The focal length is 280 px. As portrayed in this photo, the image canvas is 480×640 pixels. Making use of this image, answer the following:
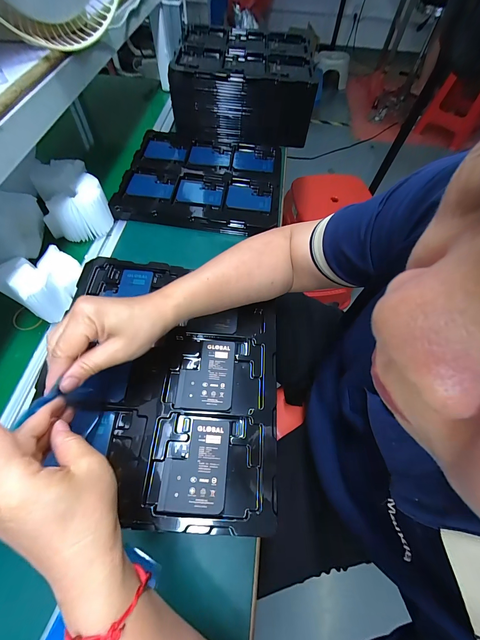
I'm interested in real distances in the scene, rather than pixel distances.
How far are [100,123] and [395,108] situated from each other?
6.082 feet

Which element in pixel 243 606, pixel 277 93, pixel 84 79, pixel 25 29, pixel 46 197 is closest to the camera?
pixel 243 606

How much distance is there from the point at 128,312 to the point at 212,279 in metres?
0.10

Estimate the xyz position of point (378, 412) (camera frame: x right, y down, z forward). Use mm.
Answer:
(123, 82, 245)

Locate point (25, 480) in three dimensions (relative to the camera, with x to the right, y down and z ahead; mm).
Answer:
(-133, 99, 171)

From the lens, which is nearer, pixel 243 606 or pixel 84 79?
pixel 243 606

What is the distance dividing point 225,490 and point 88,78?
0.61m

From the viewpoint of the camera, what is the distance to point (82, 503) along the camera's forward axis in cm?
18.3

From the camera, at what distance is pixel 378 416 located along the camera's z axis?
0.788ft

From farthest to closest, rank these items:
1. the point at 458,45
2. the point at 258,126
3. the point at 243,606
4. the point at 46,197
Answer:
the point at 458,45 > the point at 258,126 > the point at 46,197 > the point at 243,606

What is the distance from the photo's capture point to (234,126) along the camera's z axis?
0.64 m

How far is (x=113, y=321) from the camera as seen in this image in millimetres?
246

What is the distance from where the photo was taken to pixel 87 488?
19.0cm

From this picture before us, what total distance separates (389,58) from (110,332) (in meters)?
2.31

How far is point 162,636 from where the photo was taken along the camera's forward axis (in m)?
0.19

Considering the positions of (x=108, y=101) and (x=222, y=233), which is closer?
(x=222, y=233)

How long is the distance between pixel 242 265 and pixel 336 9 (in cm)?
225.4

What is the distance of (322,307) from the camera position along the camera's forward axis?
48.9cm

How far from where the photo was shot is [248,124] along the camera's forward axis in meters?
0.63

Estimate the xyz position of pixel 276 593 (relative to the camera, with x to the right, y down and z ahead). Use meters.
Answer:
(0.058, 0.439, 0.442)

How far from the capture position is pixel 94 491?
19.2 centimetres

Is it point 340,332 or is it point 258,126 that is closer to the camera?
point 340,332

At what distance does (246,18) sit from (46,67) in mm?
2000
